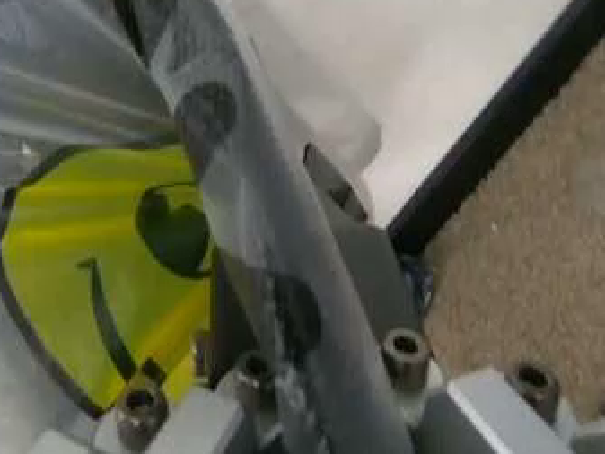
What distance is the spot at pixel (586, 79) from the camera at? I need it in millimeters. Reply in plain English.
The depth is 535 millimeters.
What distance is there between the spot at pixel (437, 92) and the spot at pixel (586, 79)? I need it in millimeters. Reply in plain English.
Approximately 135 millimeters.
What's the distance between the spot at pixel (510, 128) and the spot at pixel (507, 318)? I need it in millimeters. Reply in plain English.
Best guess: 129 millimeters.
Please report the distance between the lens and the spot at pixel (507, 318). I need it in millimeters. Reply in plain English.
That's 524 millimeters.
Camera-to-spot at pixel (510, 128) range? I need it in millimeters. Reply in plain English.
552 millimeters.
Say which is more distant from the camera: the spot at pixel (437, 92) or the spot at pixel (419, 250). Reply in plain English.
The spot at pixel (419, 250), it's more distant.
